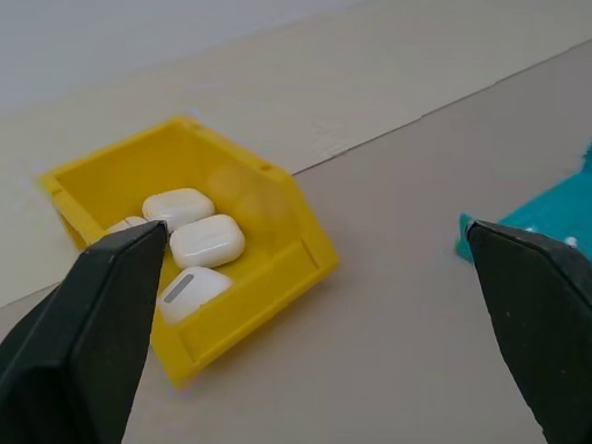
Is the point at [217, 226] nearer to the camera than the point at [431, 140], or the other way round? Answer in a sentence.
Measured from the camera, the closer of the point at [431, 140] and the point at [217, 226] is the point at [217, 226].

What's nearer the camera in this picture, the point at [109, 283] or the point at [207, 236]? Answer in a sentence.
Comparing the point at [109, 283] with the point at [207, 236], the nearer to the camera is the point at [109, 283].

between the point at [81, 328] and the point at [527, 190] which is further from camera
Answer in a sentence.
When the point at [81, 328] and the point at [527, 190] are compared by camera distance, the farther is the point at [527, 190].

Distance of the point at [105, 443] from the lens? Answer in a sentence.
The point at [105, 443] sits 67 mm from the camera.

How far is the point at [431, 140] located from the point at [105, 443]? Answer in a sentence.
The distance separating the point at [431, 140] and the point at [105, 443] is roughly 414 mm.

